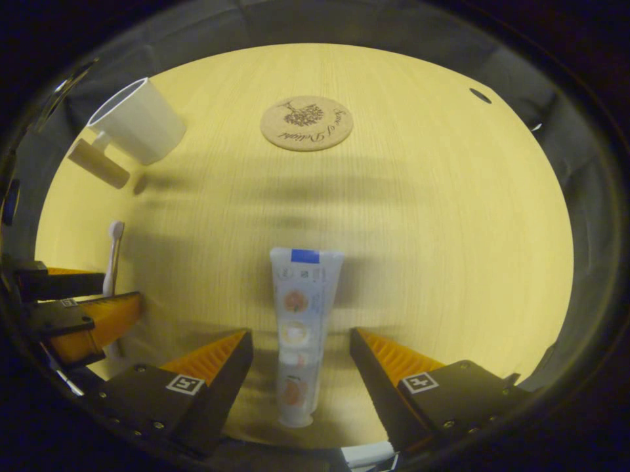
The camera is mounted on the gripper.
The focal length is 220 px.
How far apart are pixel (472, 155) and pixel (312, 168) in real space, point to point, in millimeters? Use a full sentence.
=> Measured in 3D, the distance from pixel (472, 155) to pixel (312, 168) is 182 mm.
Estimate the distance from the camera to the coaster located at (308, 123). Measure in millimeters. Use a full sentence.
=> The range from the camera to the coaster located at (308, 123) is 173 mm.
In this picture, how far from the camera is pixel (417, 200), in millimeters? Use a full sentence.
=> Pixel (417, 200) has a depth from the camera of 155 mm.
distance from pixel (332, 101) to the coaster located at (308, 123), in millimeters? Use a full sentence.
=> The coaster located at (308, 123) lies at a distance from pixel (332, 101) of about 52 mm.
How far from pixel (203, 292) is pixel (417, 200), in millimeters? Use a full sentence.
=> Pixel (417, 200) and pixel (203, 292) sit about 186 mm from each other.
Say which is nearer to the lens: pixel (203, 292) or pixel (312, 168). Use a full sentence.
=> Checking pixel (203, 292) against pixel (312, 168), the one with less depth is pixel (203, 292).
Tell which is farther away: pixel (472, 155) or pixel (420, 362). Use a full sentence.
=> Between pixel (472, 155) and pixel (420, 362), the object deeper in the scene is pixel (472, 155).
